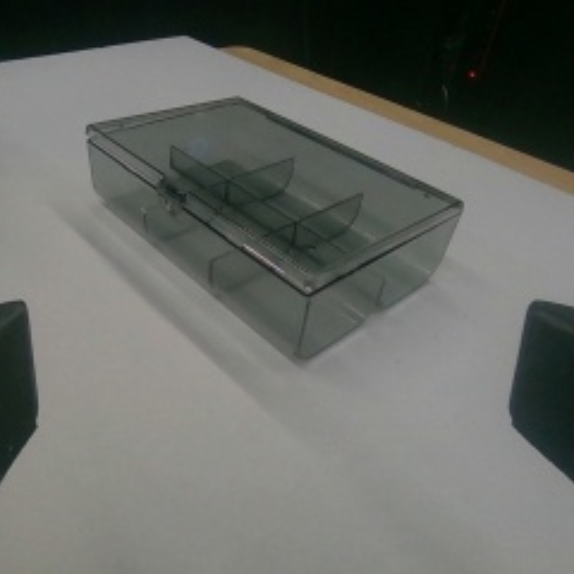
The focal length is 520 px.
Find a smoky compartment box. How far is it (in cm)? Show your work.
Location: (304, 230)
Edge pixels: (89, 142), (409, 294)
Size in the image = sqrt((409 - 89)**2 + (294 - 142)**2) = 354 px
True size ~ 20.0 cm
Depth = focal length * true size / size in the image = 520 * 20.0 / 354 = 29.4 cm
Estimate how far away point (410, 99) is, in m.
1.87
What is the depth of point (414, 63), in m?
1.80
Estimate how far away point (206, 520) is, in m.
0.18
